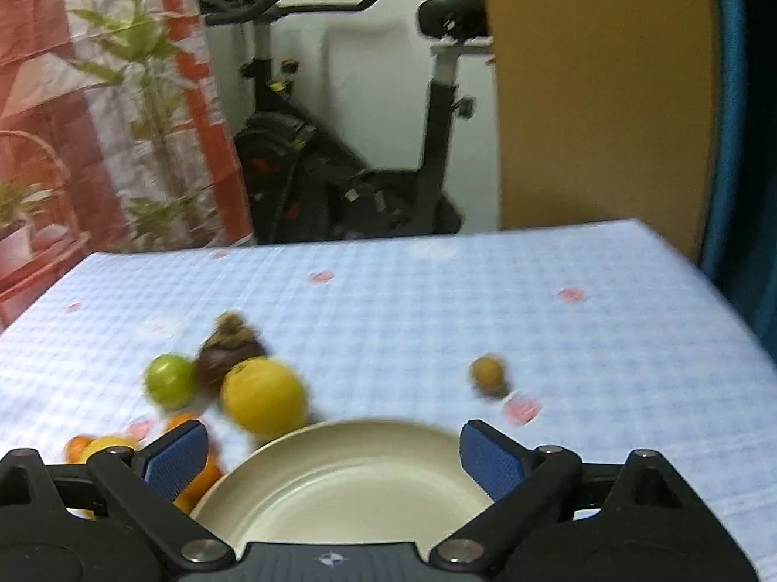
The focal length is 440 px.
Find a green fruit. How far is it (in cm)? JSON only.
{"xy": [170, 376], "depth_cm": 30.9}
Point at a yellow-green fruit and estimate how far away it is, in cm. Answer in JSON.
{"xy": [264, 397], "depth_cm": 25.9}
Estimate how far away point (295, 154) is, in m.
1.147
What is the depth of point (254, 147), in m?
1.271
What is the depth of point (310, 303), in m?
0.427
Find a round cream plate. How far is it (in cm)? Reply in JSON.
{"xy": [355, 482], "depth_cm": 24.8}
